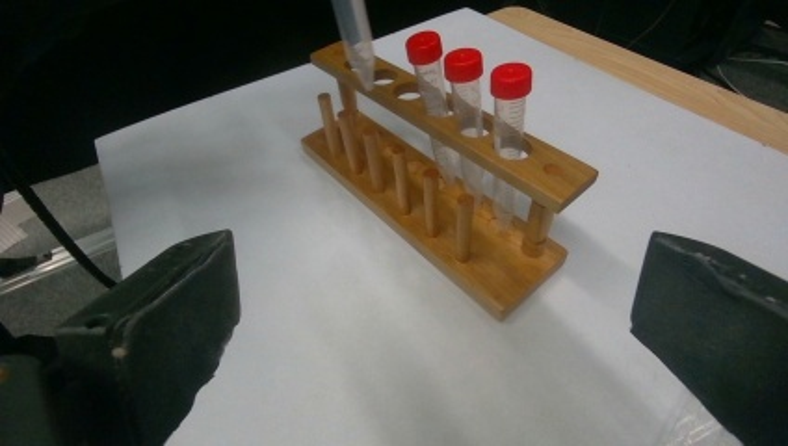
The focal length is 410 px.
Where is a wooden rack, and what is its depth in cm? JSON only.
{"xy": [499, 262], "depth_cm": 26.7}
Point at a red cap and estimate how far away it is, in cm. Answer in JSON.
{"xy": [513, 77], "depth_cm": 20.0}
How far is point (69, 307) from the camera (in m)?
1.12
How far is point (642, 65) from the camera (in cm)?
47.6
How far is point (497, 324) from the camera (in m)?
0.25
